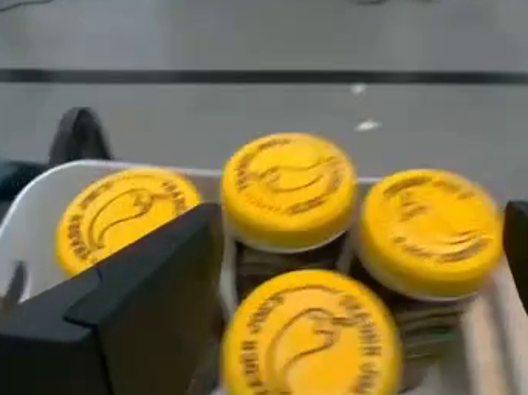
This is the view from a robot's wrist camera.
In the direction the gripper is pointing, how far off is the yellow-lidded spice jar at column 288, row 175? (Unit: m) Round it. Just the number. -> 0.07
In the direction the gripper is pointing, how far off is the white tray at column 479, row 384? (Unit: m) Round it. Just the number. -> 0.05
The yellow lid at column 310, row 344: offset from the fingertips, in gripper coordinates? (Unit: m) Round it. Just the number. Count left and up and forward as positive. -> [0.01, -0.04, 0.01]
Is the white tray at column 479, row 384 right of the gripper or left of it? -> right
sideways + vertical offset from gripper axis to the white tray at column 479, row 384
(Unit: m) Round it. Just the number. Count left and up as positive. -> [-0.05, -0.10]
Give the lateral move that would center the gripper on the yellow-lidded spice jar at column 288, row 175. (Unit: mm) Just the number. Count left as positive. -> 19
